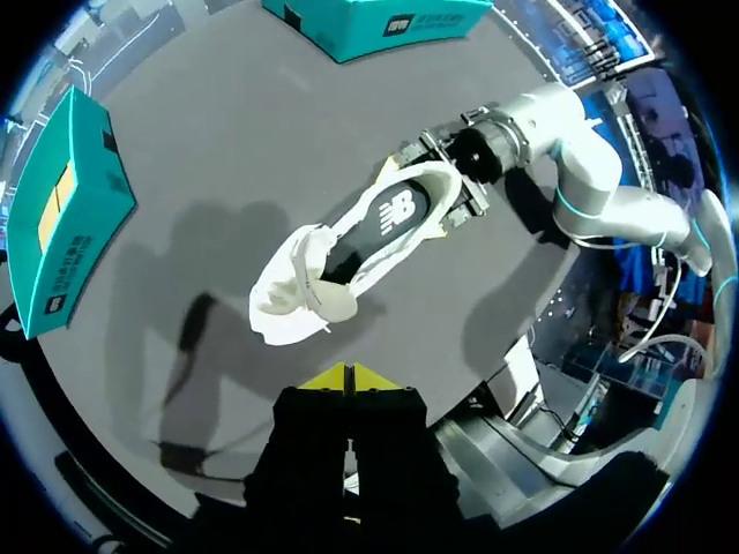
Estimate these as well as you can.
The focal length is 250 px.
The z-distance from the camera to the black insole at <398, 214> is 0.290 m.
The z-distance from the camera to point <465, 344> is 0.379 m.
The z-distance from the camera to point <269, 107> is 0.281 m.
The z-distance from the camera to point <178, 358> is 0.284 m.
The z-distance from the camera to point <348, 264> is 0.295 m.
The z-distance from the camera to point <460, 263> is 0.362 m.
